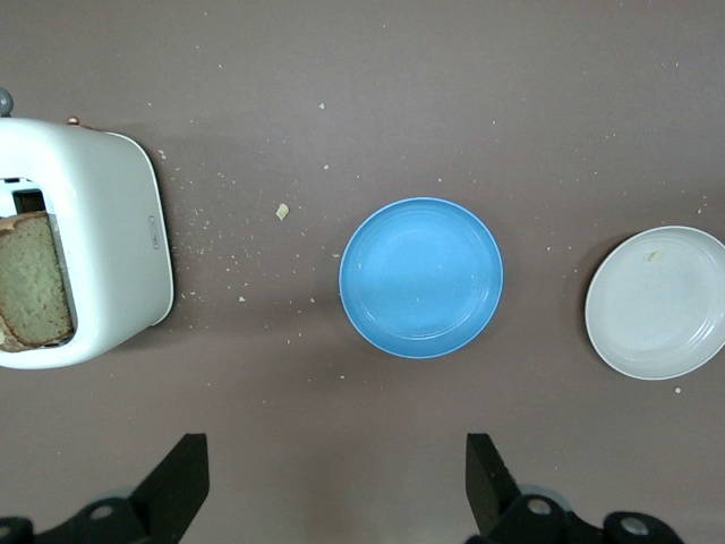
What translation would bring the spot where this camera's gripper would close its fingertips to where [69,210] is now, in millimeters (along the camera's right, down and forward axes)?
(-247, -120, 212)

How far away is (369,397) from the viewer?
586 millimetres

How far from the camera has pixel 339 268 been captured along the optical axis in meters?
0.551

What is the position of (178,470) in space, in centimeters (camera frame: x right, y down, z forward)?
(-5.5, 5.6, 12.7)

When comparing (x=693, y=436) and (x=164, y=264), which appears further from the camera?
(x=693, y=436)

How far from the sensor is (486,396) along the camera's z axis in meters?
0.588

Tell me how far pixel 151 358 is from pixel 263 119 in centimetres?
33.7

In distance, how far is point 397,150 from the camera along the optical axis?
1.722 feet

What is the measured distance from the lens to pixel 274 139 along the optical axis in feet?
1.705

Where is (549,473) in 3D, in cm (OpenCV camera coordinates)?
(25.8, 27.6, 61.3)

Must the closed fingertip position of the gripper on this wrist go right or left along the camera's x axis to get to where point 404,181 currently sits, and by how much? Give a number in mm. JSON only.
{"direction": "right", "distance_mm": 57}

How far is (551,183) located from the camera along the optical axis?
1.758 feet

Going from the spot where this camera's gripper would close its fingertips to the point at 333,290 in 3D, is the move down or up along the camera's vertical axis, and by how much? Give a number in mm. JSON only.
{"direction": "up", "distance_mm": 45}

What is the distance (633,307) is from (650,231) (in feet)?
0.313

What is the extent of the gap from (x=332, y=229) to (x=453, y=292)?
0.562ft

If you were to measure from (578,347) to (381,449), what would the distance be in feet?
0.977

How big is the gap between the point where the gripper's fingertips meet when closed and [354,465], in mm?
483

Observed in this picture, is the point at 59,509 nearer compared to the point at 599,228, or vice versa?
the point at 599,228

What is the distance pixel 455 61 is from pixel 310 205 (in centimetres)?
23.8

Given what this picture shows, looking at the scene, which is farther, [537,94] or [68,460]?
[68,460]

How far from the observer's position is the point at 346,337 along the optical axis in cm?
56.9

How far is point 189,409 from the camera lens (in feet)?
1.915

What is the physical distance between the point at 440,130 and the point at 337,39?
15.8cm

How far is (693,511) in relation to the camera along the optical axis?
24.74 inches

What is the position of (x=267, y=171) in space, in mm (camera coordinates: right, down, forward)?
(-119, -126, 526)
